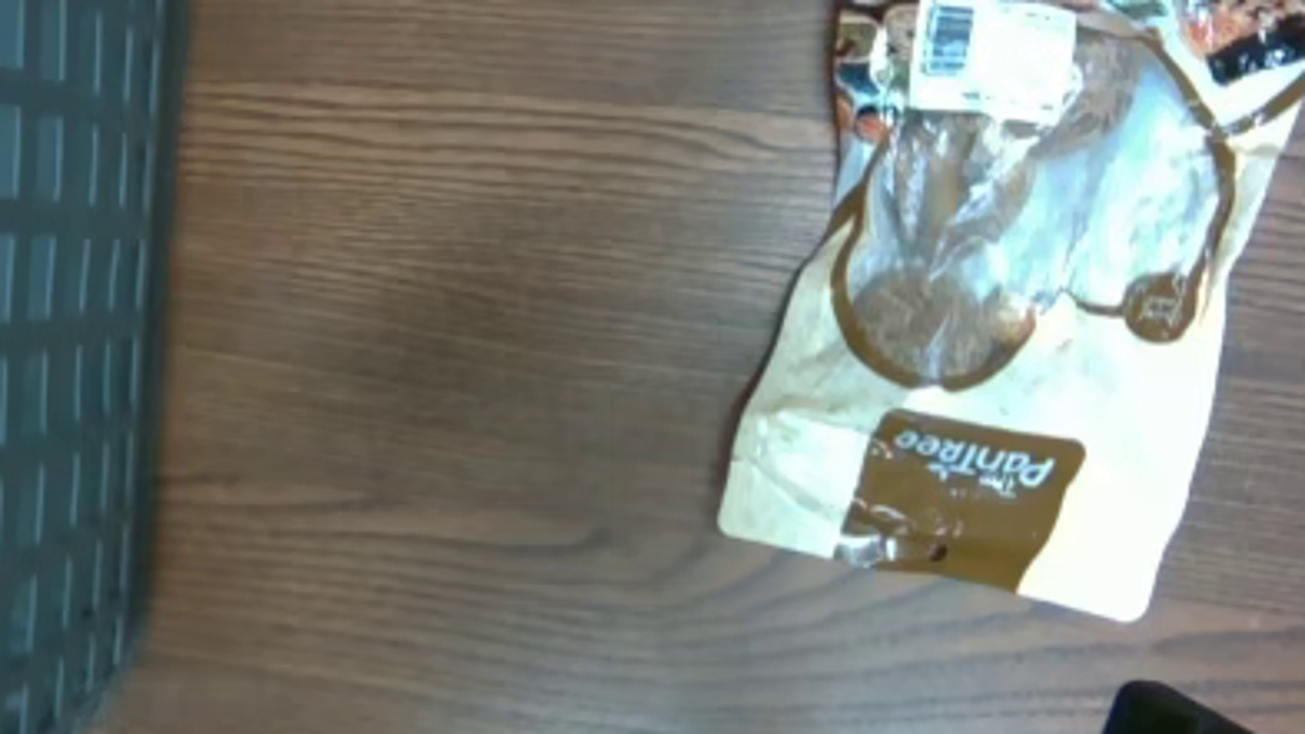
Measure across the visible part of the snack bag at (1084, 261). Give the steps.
Actual span ≈ 13.3 cm
Edge pixels: (835, 205), (1227, 294)
Span in the image = √((1227 - 835)² + (294 - 205)²) = 402 px
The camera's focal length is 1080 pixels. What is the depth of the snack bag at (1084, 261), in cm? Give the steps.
Depth = focal length × actual span / span in the image = 1080 × 13.3 / 402 = 35.7 cm
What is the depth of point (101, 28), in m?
0.369
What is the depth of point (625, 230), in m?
0.416
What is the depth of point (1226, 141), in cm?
35.5
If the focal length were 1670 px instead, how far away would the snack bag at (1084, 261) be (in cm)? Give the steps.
Depth = focal length × actual span / span in the image = 1670 × 13.3 / 402 = 55.3 cm
